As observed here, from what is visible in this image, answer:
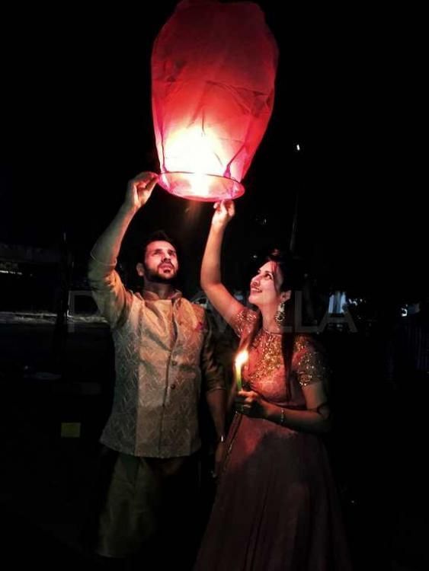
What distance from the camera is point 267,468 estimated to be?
261 cm

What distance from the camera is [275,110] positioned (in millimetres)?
5684

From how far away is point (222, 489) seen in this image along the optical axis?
2.72m

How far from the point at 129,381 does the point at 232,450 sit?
0.80 m

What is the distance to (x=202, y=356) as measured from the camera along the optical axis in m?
3.04

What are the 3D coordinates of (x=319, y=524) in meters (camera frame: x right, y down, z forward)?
(0.61, 1.39, 2.50)

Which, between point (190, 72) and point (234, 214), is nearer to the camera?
point (190, 72)

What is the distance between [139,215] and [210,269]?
329 cm

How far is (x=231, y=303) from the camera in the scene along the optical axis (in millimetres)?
3137

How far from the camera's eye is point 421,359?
906 centimetres

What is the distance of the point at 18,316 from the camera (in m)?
28.3

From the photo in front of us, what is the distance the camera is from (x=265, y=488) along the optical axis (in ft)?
8.50

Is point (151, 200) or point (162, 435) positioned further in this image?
point (151, 200)

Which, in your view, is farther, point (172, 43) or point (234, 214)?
point (234, 214)

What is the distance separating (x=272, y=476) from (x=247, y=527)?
332mm

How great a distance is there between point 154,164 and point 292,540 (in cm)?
511

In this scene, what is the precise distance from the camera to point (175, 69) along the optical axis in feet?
6.53

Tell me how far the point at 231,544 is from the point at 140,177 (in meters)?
2.24

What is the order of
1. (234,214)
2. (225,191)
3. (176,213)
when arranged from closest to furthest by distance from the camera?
(225,191), (234,214), (176,213)

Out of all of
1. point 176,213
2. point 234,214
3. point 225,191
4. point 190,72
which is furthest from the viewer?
point 176,213

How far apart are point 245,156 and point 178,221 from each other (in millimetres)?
4282

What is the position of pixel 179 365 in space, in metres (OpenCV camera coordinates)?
(-0.23, 0.53, 2.86)

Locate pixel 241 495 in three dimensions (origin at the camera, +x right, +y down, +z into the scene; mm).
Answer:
(163, 1286, 2648)
